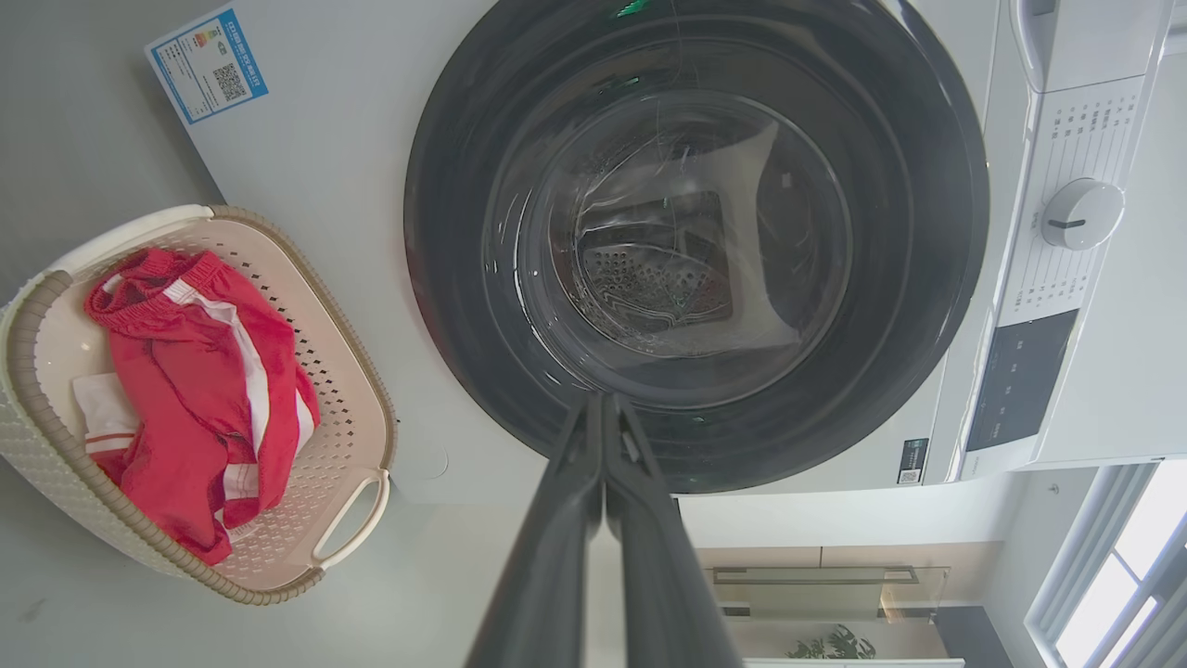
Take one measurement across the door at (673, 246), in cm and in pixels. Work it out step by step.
Real span ≈ 41.4 cm
Endpoints: (407, 246), (984, 246)
Apparent span = 984 - 407 = 577 px
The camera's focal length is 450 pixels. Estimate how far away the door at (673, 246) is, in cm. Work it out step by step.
Depth = focal length × real span / apparent span = 450 × 41.4 / 577 = 32.3 cm
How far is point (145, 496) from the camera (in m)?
0.301
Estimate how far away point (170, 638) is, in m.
0.374
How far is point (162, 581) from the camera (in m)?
0.377
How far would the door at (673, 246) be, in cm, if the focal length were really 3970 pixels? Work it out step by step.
Depth = focal length × real span / apparent span = 3970 × 41.4 / 577 = 284.8 cm
